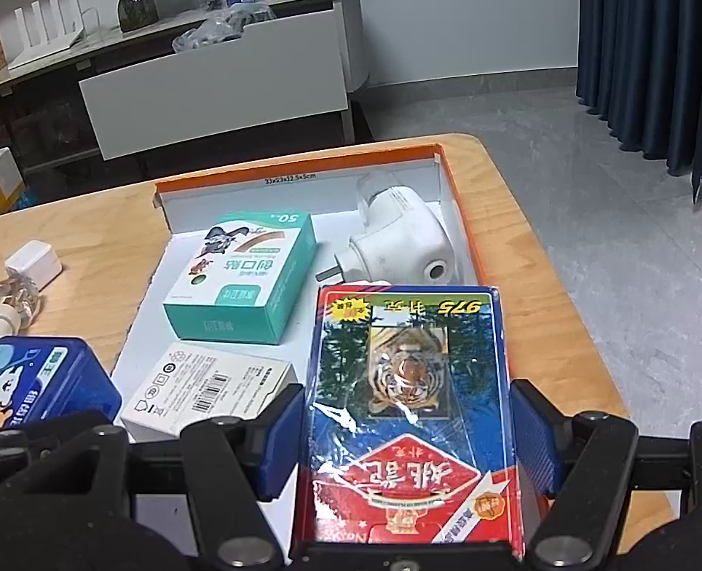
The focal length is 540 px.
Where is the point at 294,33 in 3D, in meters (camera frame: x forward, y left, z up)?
(1.051, 0.127, 0.526)

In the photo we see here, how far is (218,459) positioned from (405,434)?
51 millimetres

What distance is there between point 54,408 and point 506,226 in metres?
0.320

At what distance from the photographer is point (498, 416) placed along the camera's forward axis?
0.121m

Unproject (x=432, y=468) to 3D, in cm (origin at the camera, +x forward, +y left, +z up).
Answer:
(11.5, -1.8, -4.1)

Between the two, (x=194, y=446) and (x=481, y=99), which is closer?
(x=194, y=446)

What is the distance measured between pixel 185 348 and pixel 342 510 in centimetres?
19.2

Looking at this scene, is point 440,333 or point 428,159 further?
point 428,159

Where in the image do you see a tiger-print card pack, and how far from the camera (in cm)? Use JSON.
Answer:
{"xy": [408, 408], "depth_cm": 12.6}

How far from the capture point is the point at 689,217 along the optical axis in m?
0.986

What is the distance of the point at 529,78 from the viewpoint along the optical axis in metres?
1.599

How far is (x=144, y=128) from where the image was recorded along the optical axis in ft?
3.752

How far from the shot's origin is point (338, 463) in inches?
4.67

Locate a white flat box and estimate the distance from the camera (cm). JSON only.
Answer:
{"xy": [204, 390], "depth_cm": 25.7}

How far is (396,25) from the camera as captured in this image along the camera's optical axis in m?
1.493

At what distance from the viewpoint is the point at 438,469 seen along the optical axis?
0.115 meters

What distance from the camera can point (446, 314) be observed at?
0.141 m

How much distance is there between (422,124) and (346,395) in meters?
1.484

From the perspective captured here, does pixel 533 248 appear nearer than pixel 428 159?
Yes
